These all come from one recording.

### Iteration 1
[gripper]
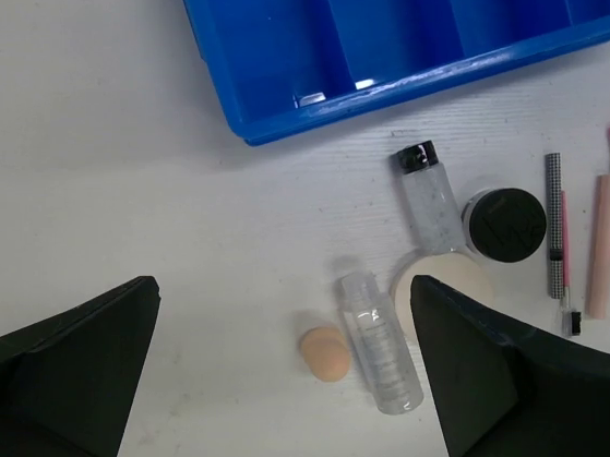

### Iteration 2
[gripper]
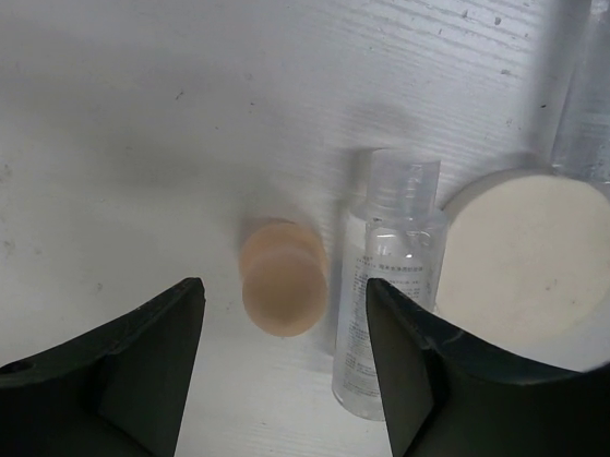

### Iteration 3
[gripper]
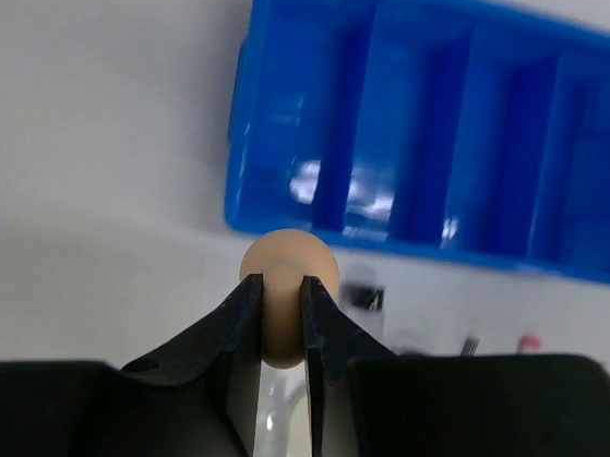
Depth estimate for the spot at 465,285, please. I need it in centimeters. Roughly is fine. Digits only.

42

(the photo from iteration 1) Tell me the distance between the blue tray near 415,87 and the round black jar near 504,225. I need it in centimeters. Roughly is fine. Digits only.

15

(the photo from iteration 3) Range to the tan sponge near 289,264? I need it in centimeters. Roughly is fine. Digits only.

15

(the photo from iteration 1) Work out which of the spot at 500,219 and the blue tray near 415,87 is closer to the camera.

blue tray near 415,87

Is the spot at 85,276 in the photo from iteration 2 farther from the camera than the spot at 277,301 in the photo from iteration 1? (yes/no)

no

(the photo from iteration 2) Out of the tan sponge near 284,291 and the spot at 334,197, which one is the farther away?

spot at 334,197

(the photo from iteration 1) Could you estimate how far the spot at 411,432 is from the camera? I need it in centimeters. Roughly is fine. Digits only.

39

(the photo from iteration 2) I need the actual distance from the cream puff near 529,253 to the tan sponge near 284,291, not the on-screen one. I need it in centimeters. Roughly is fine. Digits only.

12

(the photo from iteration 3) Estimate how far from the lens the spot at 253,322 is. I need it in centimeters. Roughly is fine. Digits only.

11

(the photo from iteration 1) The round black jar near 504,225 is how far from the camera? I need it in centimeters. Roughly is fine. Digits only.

35

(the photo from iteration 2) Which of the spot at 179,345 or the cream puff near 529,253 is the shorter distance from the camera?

spot at 179,345

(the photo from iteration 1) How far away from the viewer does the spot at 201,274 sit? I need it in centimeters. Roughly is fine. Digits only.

36

